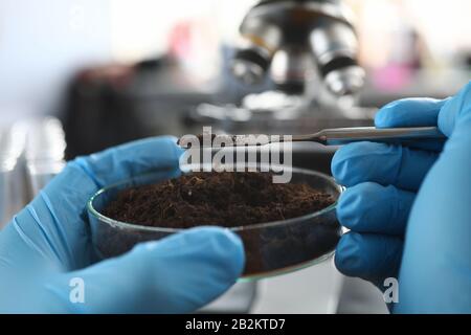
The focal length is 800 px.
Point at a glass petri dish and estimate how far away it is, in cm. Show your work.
Position in the image: (254, 237)
Opposite edges: (89, 222), (340, 235)
Span in pixels = √((340 − 89)² + (235 − 222)²) = 251 px
Actual span ≈ 9.1 cm
Depth = focal length × actual span ÷ span in pixels = 800 × 9.1 ÷ 251 = 29.0 cm
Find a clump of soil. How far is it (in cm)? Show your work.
Position in the image: (215, 201)
Opposite edges: (106, 207), (332, 197)
Span in pixels = √((332 − 106)² + (207 − 197)²) = 226 px
Actual span ≈ 8.8 cm
Depth = focal length × actual span ÷ span in pixels = 800 × 8.8 ÷ 226 = 31.2 cm
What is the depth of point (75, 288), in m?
0.282
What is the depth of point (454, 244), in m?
0.286
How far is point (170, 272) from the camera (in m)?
0.275
